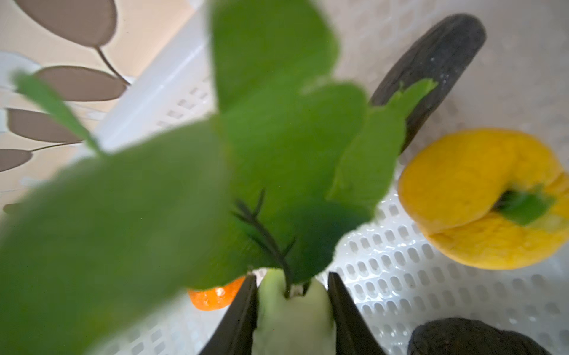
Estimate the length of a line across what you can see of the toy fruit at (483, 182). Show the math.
True span ≈ 5.8 cm
Opposite edges: (483, 128), (483, 268)
Span in pixels = 268 - 128 = 140 px
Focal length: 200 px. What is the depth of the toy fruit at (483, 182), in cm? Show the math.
Distance from the camera = focal length · true span / span in pixels = 200 · 5.8 / 140 = 8.3 cm
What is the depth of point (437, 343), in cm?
10.9
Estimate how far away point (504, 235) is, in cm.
8.0
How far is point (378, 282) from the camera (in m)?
0.153
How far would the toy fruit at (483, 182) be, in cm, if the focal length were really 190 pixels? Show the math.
Distance from the camera = focal length · true span / span in pixels = 190 · 5.8 / 140 = 7.9 cm
